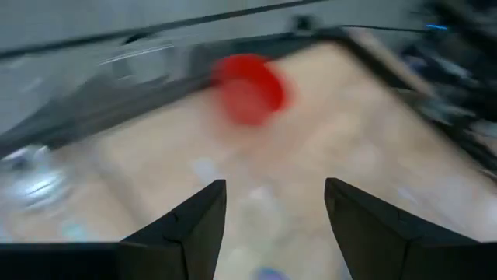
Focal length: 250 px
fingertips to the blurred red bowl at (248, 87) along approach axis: 316 mm
